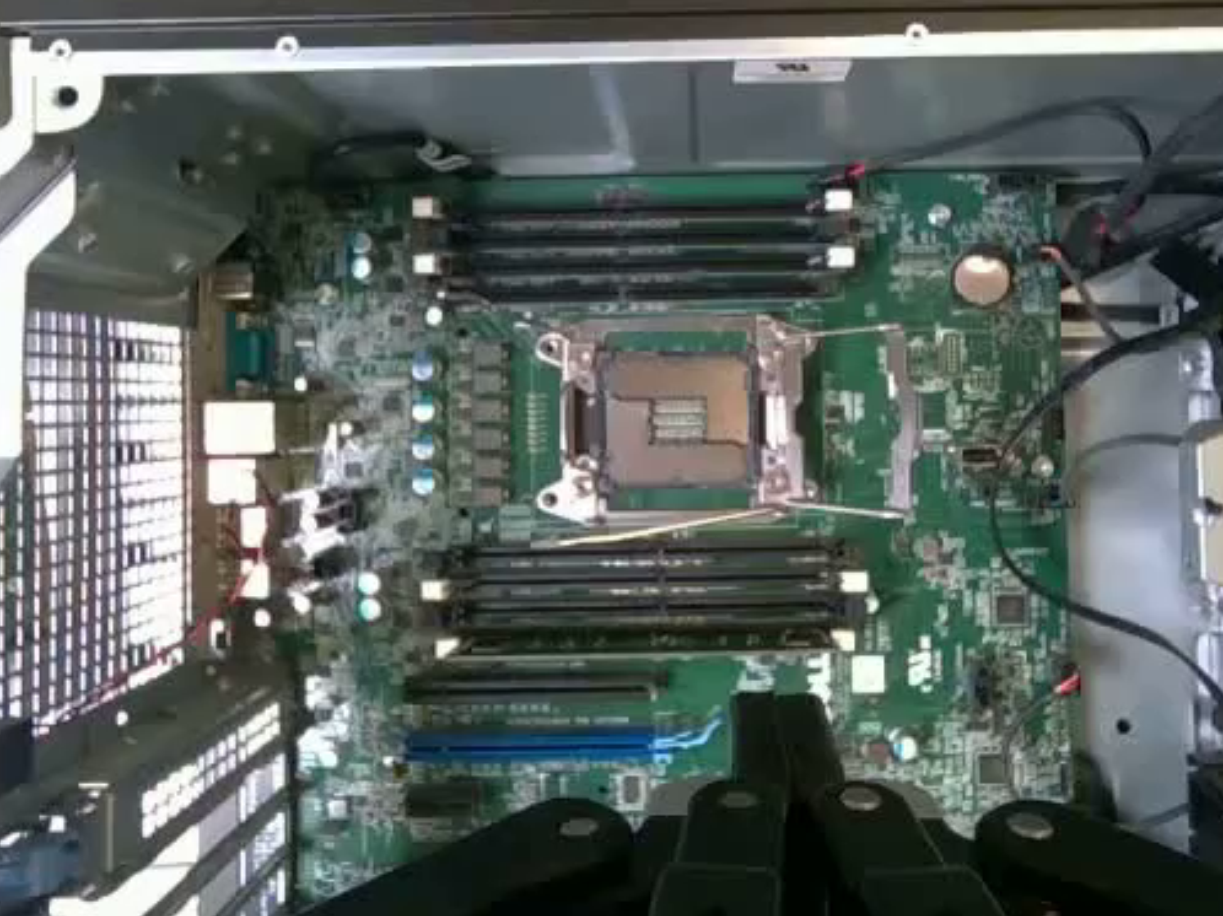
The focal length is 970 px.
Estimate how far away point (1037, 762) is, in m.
0.350
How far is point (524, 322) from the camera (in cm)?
35.7
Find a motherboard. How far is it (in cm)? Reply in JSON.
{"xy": [634, 450], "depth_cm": 35.3}
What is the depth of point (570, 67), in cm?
21.8
